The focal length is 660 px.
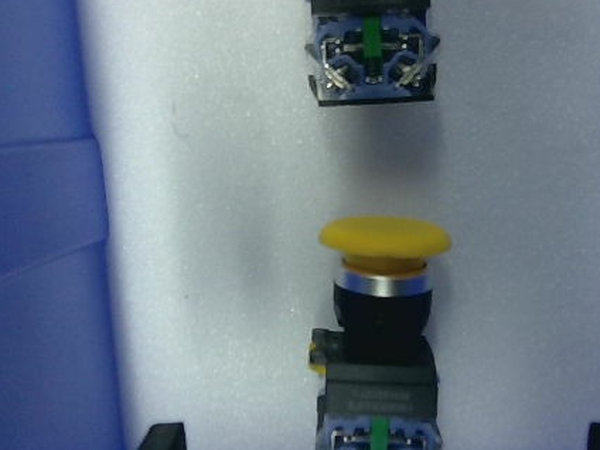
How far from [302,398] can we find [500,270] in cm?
7.8

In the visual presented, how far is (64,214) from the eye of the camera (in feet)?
0.63

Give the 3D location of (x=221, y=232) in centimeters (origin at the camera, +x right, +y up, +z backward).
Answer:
(-2.6, -0.2, -21.7)

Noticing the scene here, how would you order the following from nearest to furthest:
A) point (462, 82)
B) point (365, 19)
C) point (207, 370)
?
point (365, 19) < point (462, 82) < point (207, 370)

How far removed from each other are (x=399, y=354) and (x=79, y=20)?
14.3 cm

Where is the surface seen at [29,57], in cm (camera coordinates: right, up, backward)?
(-7.4, 4.6, -18.2)

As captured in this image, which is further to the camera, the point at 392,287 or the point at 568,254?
the point at 568,254

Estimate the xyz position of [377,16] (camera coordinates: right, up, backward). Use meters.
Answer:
(0.021, 0.056, -0.174)

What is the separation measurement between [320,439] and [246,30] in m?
0.13

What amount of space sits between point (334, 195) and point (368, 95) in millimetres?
43

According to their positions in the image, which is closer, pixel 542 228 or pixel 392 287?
pixel 392 287

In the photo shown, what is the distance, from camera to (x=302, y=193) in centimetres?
21.3

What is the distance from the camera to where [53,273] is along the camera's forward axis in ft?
0.61

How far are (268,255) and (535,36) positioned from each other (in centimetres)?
11.0

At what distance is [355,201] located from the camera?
212 mm

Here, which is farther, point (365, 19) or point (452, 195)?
point (452, 195)

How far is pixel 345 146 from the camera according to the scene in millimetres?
209

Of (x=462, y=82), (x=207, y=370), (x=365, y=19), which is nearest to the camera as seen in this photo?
(x=365, y=19)

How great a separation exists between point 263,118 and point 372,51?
48mm

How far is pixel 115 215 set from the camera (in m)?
0.22

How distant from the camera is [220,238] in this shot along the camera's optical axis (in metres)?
0.22

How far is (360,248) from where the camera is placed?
192 mm

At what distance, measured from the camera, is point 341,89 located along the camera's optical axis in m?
0.18
